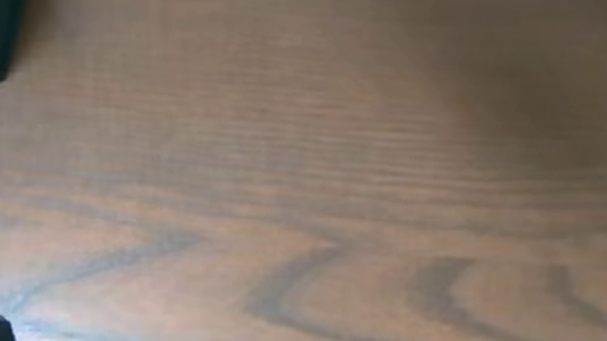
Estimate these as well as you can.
Please tell me the depth of point (448, 164) as seen from the camera. Give it in mm. Digits only.
=> 383
How far does point (418, 36) lie from the point of view of this shot in mm? Digits only.
=> 393
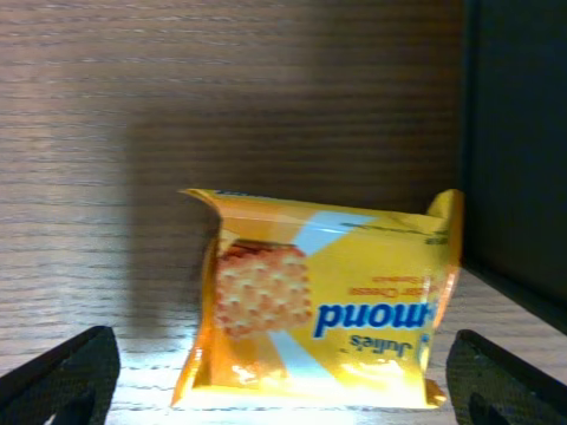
Please tell me the depth of point (390, 66) as seen from the camera. Give it in mm. Digits only.
=> 109
How far does point (167, 48) lie from the point of view of this shot in mm? Digits only.
=> 105
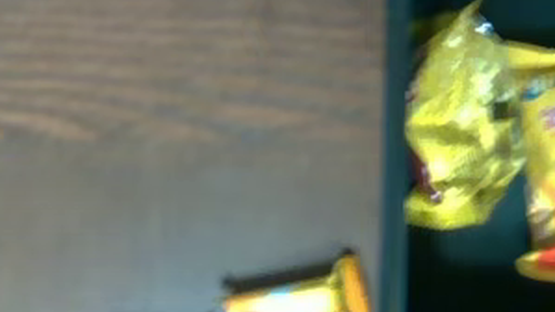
Please tell me the depth of point (537, 52) as seen from the camera. Give it in mm. Digits only.
=> 287
How far does point (71, 207) lie from the point of view of this shot in mm? Digits only.
=> 337
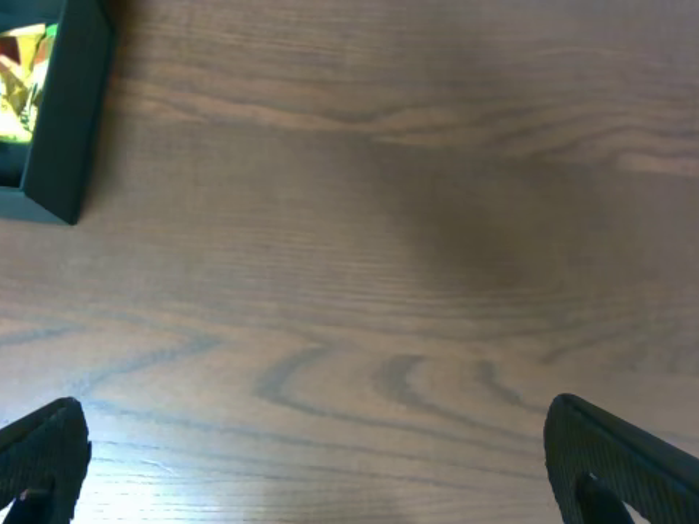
Please tell me the depth of point (319, 112) as seen from the camera. Give it in mm. Digits only.
=> 408
How far does point (5, 470) lie from the point of view of this shot in mm? Digits only.
=> 69
